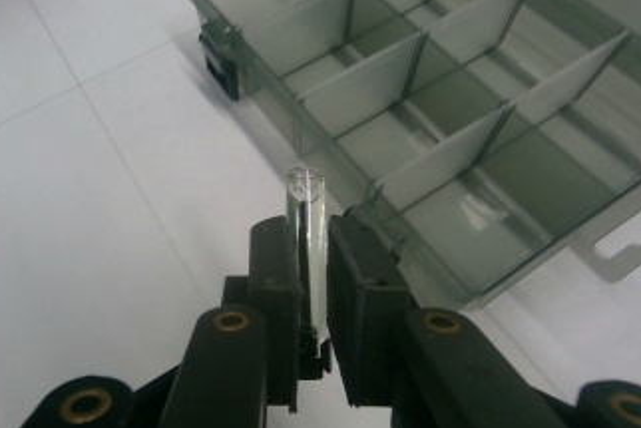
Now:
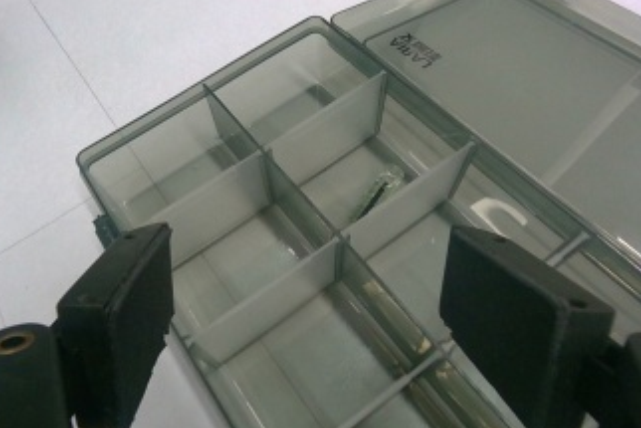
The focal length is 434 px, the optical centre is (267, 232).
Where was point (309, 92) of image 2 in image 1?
out of view
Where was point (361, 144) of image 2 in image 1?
[423, 3]
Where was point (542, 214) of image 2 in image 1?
[592, 28]
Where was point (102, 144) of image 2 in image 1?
out of view
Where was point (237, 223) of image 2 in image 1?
[316, 56]
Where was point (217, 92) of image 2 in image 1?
out of view
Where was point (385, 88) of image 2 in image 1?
out of view
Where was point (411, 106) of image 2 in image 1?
out of view
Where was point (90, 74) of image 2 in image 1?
out of view
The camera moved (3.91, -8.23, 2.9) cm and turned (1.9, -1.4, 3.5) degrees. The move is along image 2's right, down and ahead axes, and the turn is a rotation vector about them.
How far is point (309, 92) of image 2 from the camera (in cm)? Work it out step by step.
Match in image 1: out of view, so can't triangulate
Depth by eye ≈ 23.6 cm
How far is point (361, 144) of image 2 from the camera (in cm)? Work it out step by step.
Match in image 1: (423, 3)
Lens distortion: small
With the camera's turn undone = (423, 3) rotated by (-1.9, 1.4, -3.5) degrees = (419, 10)
Shift in y = 10 - 144 = -134 px
Pixels from centre = 10 - 232 = -222 px
Depth = (focal length · move down - pixels from centre · move ahead) / shift = (434 · (-8.23) - (-222) · 2.9) / (-134) = (-3571.82 - (-643.8)) / (-134) = -2928.02 / (-134) = 21.9 cm
